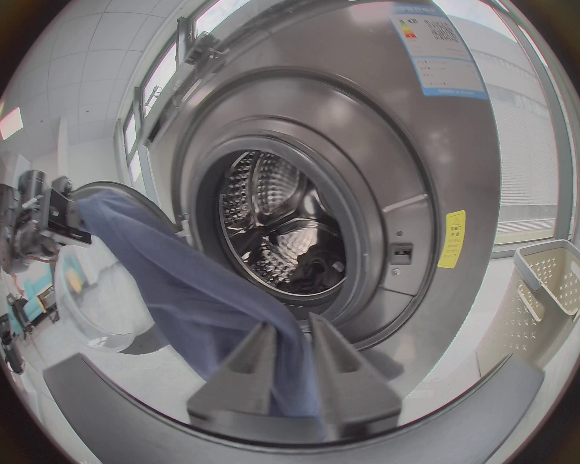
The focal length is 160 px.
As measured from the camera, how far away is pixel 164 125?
0.723 feet

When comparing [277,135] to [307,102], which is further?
[277,135]

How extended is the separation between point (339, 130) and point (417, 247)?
0.419ft

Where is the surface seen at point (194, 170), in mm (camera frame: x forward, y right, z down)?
(233, -164, -105)

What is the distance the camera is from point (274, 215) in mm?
543

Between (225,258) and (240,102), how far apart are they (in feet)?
1.000

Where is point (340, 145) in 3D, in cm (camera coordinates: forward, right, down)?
(12.6, 4.5, -7.7)

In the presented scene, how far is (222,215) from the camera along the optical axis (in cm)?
33.5

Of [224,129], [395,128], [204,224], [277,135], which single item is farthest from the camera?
[204,224]

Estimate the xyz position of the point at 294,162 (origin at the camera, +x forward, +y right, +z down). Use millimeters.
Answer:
(147, 4, -68)

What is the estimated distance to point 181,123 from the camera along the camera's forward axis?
19.9 cm

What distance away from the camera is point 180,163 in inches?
9.51

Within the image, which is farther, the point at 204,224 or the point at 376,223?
the point at 204,224

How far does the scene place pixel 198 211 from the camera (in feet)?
0.866

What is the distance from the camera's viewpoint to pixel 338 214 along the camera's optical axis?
0.147 m

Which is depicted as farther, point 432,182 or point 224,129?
point 224,129

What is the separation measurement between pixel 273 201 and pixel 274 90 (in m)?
0.406

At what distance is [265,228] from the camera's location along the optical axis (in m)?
0.566

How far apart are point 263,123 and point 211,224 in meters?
0.229

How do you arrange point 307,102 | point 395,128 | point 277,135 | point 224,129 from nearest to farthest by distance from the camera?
1. point 395,128
2. point 307,102
3. point 277,135
4. point 224,129

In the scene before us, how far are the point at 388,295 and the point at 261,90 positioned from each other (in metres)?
0.265

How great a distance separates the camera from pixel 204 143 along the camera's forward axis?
200 millimetres

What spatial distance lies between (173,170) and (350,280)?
36.3 cm
